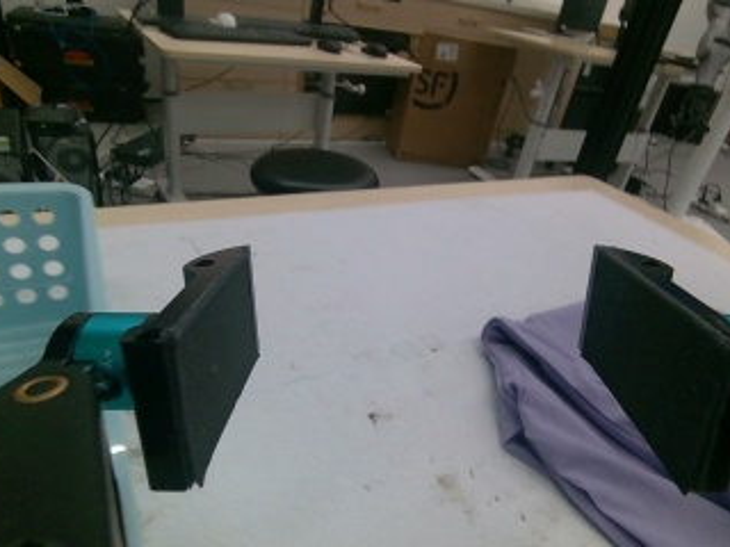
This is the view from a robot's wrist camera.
Prompt: From where the camera is, is the surface at (179,69) the more distant one compared to the shorts near (564,420)? Reply YES or NO.
Response: YES

Prompt: How much more remote from the camera is the surface at (69,121) than the surface at (274,263)?
Response: approximately 1.104 meters

Prompt: For the surface at (658,434) and the surface at (464,199), whose distance to the camera is larger?
Response: the surface at (464,199)

Prompt: From the camera's point of view, is the surface at (393,297) more than 0.19 meters away? Reply YES or NO.
Response: YES

Prompt: Let me check the distance from the surface at (69,121) to the shorts near (564,420).
Response: approximately 1.664 meters

Prompt: What is the depth value of the surface at (338,379)?
Response: approximately 0.291 meters

